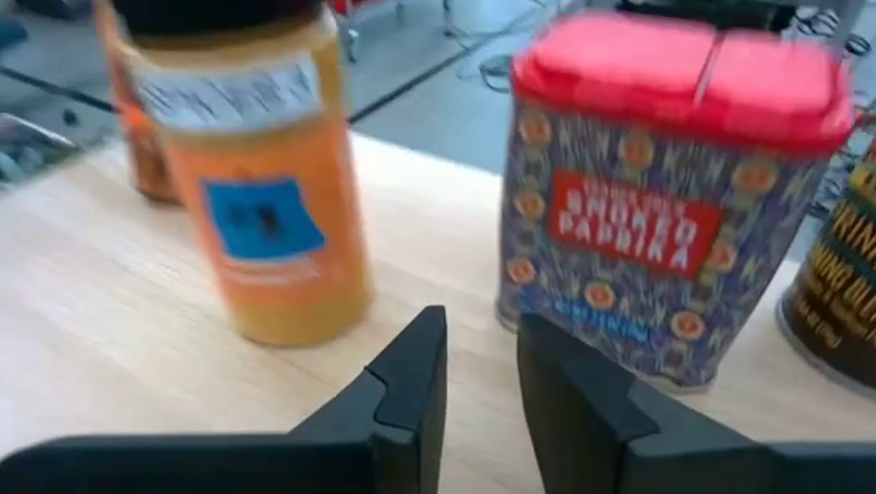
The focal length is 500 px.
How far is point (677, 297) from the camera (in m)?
0.112
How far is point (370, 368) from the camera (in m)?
0.076
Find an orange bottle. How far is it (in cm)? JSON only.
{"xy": [242, 165], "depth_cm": 11.1}
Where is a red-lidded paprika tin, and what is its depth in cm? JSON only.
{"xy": [667, 196], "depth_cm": 9.8}
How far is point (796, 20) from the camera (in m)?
1.793
